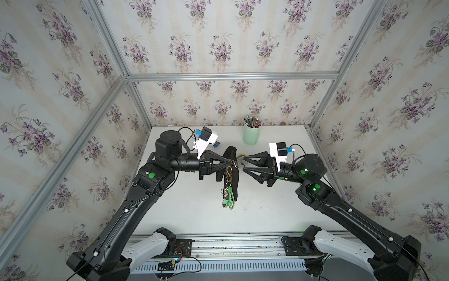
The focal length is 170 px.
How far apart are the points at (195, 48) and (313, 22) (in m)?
0.58
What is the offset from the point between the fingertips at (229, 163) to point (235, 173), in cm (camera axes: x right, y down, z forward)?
1.9, 3.5, 1.4
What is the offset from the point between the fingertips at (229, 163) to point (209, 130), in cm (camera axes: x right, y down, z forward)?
-6.2, -10.1, -5.8
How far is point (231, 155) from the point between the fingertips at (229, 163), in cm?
17.1
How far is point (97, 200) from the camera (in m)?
0.77
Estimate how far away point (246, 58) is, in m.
0.92
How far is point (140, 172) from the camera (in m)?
0.45
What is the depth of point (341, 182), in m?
1.00
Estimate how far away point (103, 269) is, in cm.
36.4
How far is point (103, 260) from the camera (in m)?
0.36
